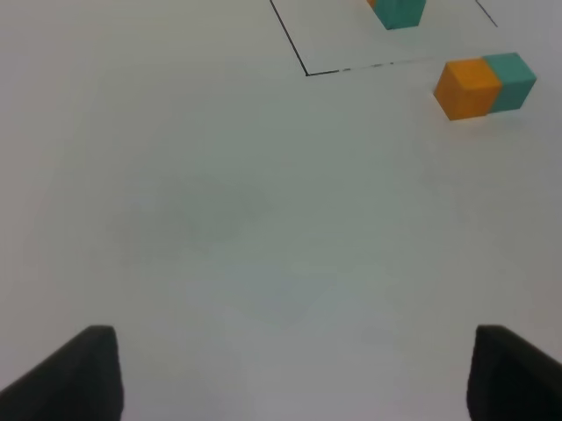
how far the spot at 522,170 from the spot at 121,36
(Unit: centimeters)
I'd say 40.6cm.
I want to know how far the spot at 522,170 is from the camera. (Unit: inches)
About 18.4in.
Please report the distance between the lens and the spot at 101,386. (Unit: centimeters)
Looks like 9.2cm.
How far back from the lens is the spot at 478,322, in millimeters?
It's about 364mm away.
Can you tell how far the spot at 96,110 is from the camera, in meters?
Close to 0.470m.
